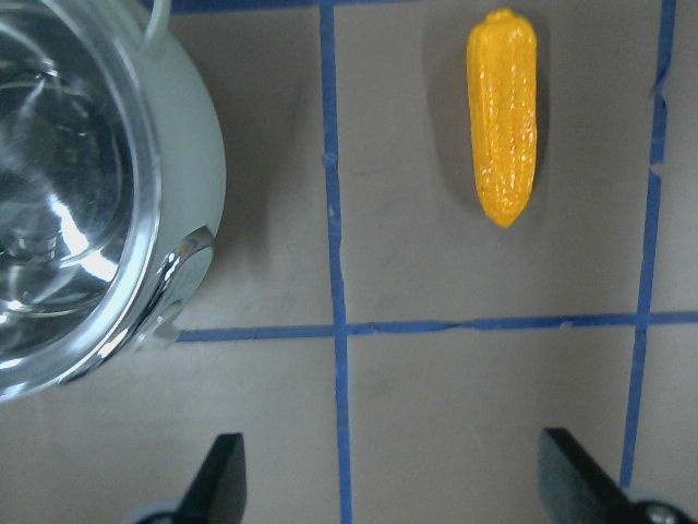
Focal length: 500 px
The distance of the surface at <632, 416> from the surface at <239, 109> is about 40cm.
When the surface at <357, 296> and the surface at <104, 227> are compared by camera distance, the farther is the surface at <357, 296>.
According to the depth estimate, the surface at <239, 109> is 36cm from the camera.
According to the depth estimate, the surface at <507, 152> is 33cm from the camera.
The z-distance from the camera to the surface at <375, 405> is 41cm.
